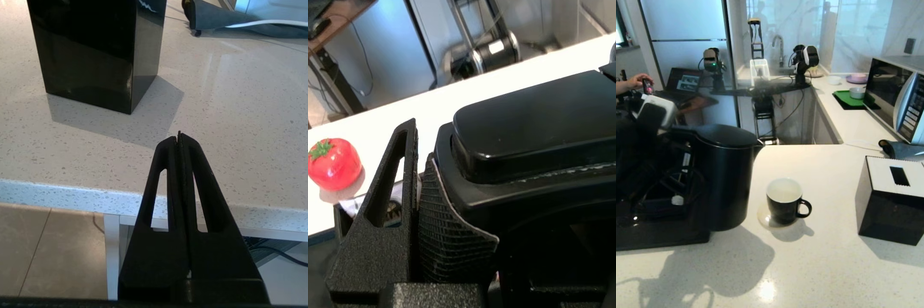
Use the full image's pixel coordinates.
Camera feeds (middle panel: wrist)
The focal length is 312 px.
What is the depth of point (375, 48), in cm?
172.0
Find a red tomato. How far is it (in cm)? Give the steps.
Location: (332, 163)
Edge pixels: (314, 145), (353, 184)
Span in pixels = sqrt((353 - 314)^2 + (184 - 145)^2) = 55 px
Physical span ≈ 8.1 cm
Distance from the camera = focal length * physical span / span in pixels = 312 * 8.1 / 55 = 45.9 cm
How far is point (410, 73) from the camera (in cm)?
185.2
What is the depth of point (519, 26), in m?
1.555
